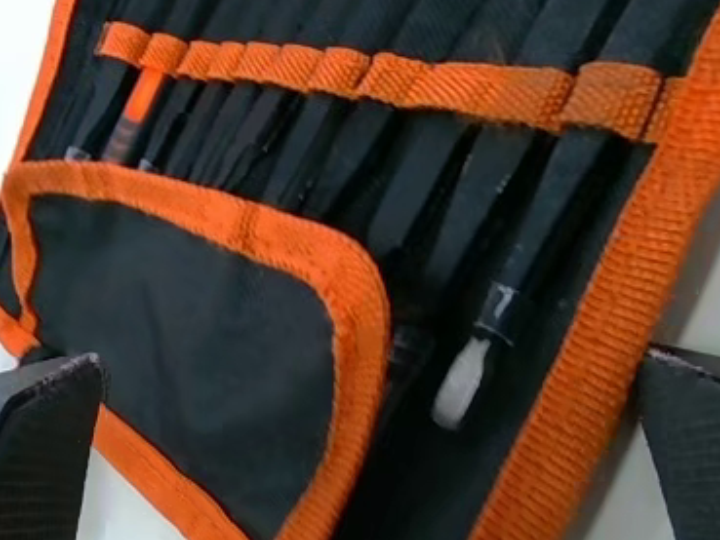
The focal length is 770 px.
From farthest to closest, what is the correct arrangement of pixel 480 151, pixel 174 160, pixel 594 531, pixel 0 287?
1. pixel 0 287
2. pixel 174 160
3. pixel 480 151
4. pixel 594 531

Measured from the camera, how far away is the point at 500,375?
0.110 metres

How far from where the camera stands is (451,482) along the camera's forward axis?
108 millimetres

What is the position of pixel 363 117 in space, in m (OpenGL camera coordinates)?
(0.000, 0.028, -0.144)

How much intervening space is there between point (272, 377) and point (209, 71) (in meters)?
0.091

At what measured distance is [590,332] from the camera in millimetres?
103

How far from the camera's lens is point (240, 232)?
0.142 m

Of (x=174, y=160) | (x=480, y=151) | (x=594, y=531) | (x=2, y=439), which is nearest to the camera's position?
(x=2, y=439)

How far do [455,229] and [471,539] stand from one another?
0.047 metres

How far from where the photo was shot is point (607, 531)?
0.098 m

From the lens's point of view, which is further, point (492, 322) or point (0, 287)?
point (0, 287)

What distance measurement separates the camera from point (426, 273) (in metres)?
0.121

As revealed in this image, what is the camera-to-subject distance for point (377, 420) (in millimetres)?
116

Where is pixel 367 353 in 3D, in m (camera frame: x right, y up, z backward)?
(0.001, -0.012, -0.111)

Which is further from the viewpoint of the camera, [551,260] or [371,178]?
[371,178]

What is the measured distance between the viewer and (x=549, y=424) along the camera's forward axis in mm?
101

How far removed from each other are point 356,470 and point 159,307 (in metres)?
0.072

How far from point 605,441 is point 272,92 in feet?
0.344

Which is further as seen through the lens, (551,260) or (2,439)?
(551,260)

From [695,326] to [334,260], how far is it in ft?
0.170

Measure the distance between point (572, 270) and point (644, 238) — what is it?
0.011 m

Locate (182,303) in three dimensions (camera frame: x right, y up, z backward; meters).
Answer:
(-0.037, -0.007, -0.156)

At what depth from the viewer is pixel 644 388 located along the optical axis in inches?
3.89
